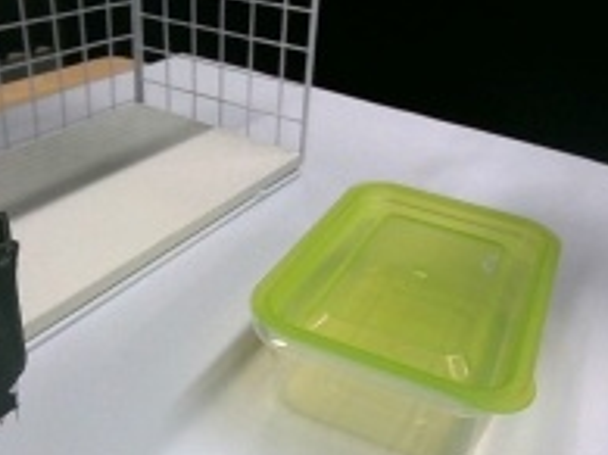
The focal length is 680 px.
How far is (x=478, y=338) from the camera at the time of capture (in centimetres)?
30.9

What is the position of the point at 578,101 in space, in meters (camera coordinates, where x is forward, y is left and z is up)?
(0.767, -0.310, 0.143)

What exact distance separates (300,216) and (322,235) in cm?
11.3

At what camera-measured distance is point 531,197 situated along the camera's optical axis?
490mm

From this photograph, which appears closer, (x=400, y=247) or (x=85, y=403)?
(x=85, y=403)

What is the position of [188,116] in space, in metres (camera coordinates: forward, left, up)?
(0.564, 0.097, 0.093)

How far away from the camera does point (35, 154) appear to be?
1.470 ft

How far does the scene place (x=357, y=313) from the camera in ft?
1.058

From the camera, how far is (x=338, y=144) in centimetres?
54.7

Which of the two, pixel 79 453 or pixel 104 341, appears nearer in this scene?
pixel 79 453

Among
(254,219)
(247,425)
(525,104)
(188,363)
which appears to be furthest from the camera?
(525,104)

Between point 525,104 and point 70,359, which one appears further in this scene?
point 525,104

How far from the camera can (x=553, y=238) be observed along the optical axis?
13.14 inches

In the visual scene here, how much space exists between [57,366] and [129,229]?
3.96 inches

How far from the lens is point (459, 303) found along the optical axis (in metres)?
0.331

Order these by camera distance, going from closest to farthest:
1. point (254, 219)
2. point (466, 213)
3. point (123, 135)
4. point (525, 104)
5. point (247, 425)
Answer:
point (247, 425) → point (466, 213) → point (254, 219) → point (123, 135) → point (525, 104)

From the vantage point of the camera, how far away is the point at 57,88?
0.604 metres

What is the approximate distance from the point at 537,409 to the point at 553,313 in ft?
0.267

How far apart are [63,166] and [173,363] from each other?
18.8 centimetres

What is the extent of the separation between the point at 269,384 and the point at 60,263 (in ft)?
0.417

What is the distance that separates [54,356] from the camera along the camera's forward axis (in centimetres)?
30.2

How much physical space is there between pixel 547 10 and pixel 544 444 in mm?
594

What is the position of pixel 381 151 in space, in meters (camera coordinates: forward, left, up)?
(0.542, -0.062, 0.061)
